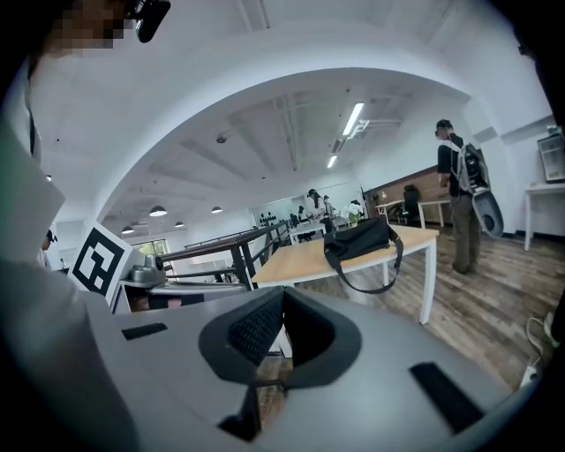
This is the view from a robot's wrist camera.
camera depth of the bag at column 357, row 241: 0.68m
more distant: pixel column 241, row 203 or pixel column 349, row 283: Pixel column 241, row 203
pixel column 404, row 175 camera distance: 2.75m
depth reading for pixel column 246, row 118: 2.48m
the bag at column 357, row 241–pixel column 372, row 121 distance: 3.38m
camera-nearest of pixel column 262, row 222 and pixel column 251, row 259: Pixel column 251, row 259
